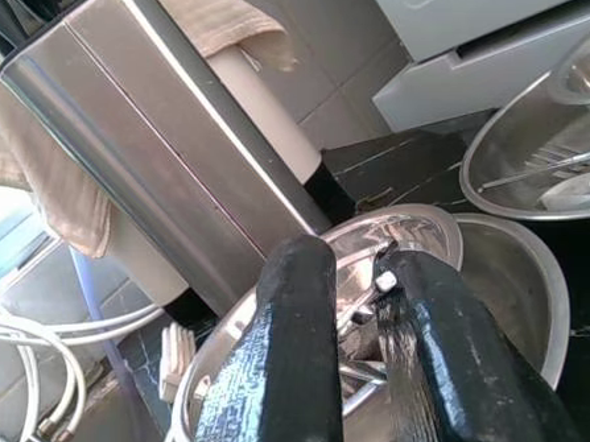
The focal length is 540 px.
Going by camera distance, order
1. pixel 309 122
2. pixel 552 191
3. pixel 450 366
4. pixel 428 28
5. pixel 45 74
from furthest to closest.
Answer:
pixel 309 122, pixel 428 28, pixel 45 74, pixel 552 191, pixel 450 366

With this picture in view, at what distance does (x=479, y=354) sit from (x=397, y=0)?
485 millimetres

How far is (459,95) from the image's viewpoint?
50.7 centimetres

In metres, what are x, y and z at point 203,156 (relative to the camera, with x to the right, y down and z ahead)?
(-0.059, -0.041, 0.345)

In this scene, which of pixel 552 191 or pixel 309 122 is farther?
pixel 309 122

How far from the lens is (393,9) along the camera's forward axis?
1.643ft

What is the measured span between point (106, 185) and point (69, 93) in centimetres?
6.1

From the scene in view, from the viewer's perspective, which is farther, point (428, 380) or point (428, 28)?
point (428, 28)

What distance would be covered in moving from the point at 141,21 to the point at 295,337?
310mm

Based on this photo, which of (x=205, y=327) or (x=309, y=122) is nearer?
(x=205, y=327)

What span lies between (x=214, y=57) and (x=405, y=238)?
10.73 inches

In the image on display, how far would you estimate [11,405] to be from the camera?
1.732 feet

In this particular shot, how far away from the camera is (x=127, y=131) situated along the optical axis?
0.333 meters

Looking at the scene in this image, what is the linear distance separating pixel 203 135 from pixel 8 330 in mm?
275

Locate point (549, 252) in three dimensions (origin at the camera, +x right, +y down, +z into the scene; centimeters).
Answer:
(9.5, 1.2, 19.6)

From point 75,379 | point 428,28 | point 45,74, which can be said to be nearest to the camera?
point 45,74

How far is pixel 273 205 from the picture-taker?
364 mm

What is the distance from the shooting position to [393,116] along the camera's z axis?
23.88 inches

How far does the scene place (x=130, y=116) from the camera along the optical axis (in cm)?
33.1

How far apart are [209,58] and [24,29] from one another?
0.149 metres

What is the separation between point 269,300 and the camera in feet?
0.240

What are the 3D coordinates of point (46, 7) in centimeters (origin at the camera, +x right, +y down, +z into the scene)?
(-16.9, -14.5, 36.7)

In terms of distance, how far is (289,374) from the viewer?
0.060m
